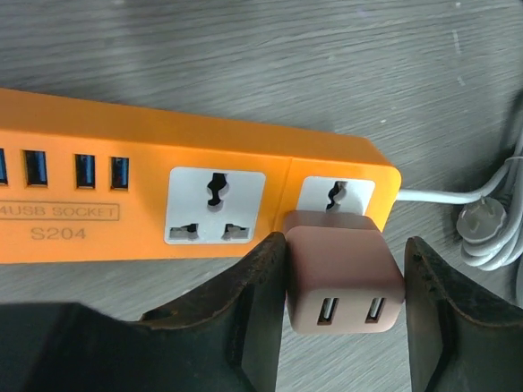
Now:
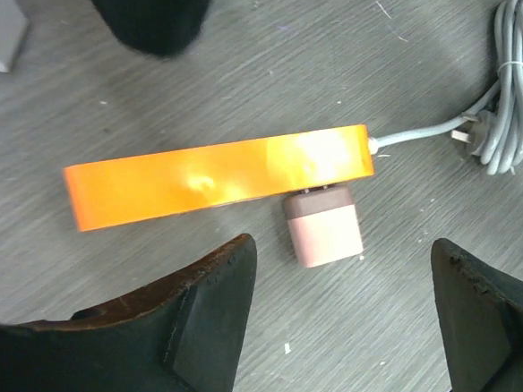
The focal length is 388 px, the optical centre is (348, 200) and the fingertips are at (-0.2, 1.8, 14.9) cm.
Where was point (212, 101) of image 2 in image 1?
[257, 62]
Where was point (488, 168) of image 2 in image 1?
[477, 259]
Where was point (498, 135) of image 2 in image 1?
[505, 239]
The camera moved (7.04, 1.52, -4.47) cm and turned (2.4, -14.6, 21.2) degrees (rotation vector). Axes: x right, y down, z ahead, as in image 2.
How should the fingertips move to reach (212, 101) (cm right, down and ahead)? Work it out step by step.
Same point in image 1: (257, 62)
Lens distortion: small
With the camera's turn undone = (257, 62) rotated by (-2.4, 14.6, -21.2) degrees = (318, 107)
Parallax in x = 318 - 212 = 106 px
Pixels from centre = 318 - 348 = -30 px
Depth = (focal length * move right - pixels from centre * move ahead) / parallax = (388 * 7.04 - (-30) * (-4.47)) / 106 = (2731.52 - 134.1) / 106 = 2597.42 / 106 = 24.5 cm
Right of the camera = (x - centre x) * depth / focal length = (212 - 348) * 24.5 / 388 = -8.6 cm
Down from the camera = (y - centre y) * depth / focal length = (101 - 200) * 24.5 / 388 = -6.3 cm
From the fingertips = (right, down, depth) - fingertips = (-8.6, -6.3, 24.5) - (-0.2, 1.8, 14.9) = (-8.4, -8.1, 9.6) cm
If I closed now, would that point be between the fingertips? no
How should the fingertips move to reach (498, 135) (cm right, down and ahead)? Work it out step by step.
Same point in image 1: (505, 239)
Lens distortion: small
With the camera's turn undone = (505, 239) rotated by (-2.4, 14.6, -21.2) degrees = (642, 173)
Parallax in x = 642 - 498 = 144 px
Pixels from centre = 642 - 348 = 294 px
Depth = (focal length * move right - pixels from centre * move ahead) / parallax = (388 * 7.04 - 294 * (-4.47)) / 144 = (2731.52 - (-1314.18)) / 144 = 4045.7 / 144 = 28.1 cm
Right of the camera = (x - centre x) * depth / focal length = (498 - 348) * 28.1 / 388 = 10.9 cm
Down from the camera = (y - centre y) * depth / focal length = (135 - 200) * 28.1 / 388 = -4.7 cm
From the fingertips = (right, down, depth) - fingertips = (10.9, -4.7, 28.1) - (-0.2, 1.8, 14.9) = (11.1, -6.5, 13.2) cm
If I closed now, would that point be between the fingertips? no
